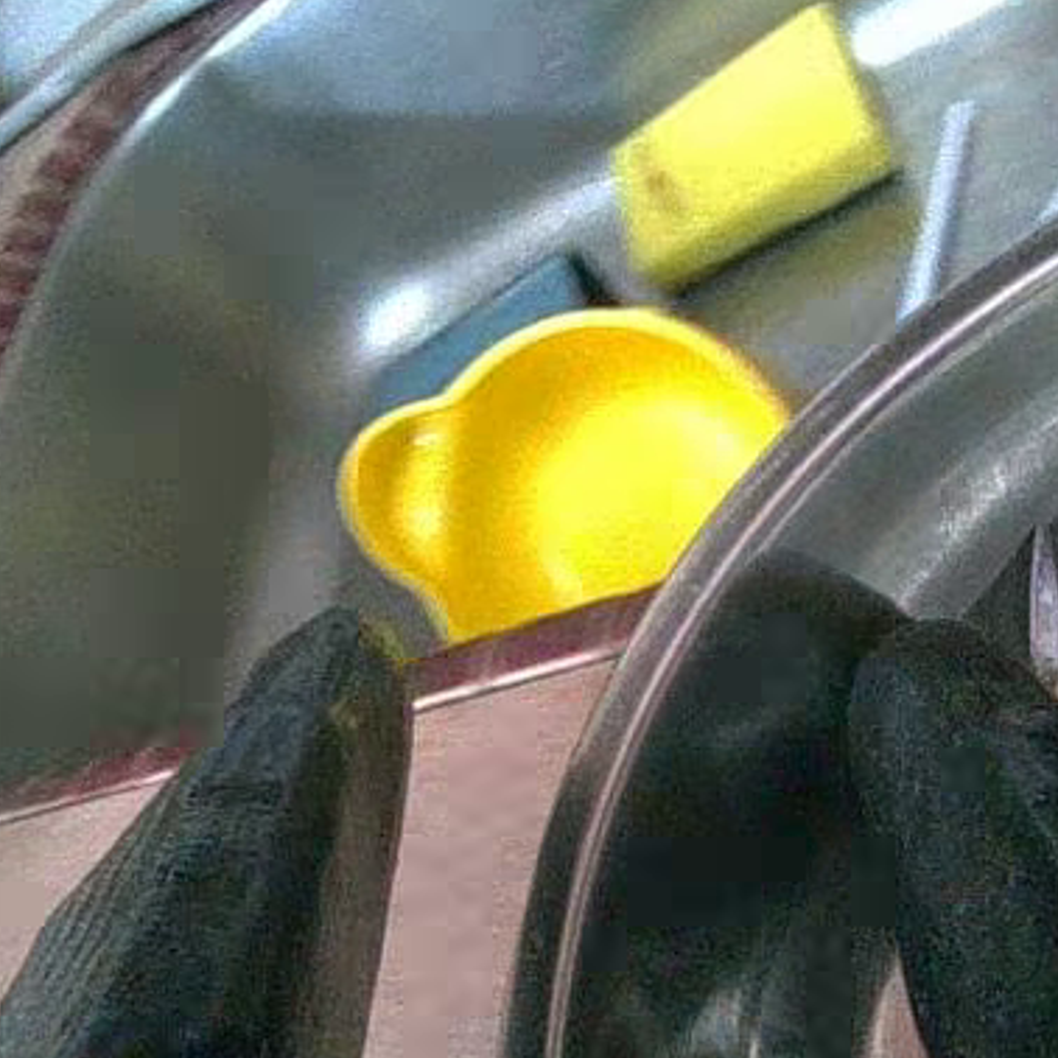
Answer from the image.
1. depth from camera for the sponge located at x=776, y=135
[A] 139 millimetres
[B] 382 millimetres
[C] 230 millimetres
B
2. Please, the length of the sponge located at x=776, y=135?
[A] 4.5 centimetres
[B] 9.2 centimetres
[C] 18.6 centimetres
B
